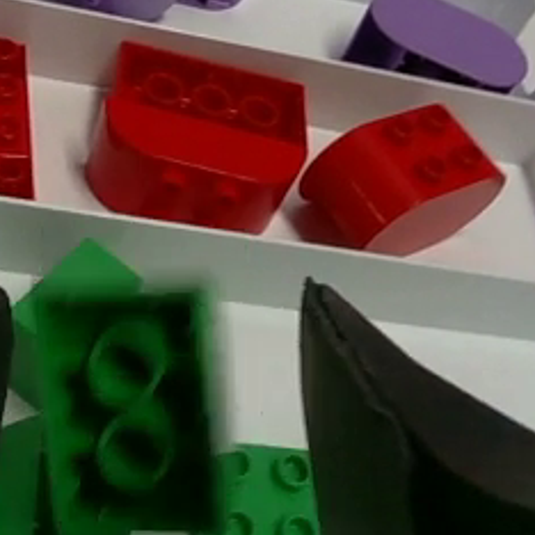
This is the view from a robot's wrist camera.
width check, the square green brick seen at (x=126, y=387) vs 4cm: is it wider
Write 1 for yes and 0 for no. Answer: 0
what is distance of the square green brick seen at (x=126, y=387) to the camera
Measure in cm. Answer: about 13.4cm
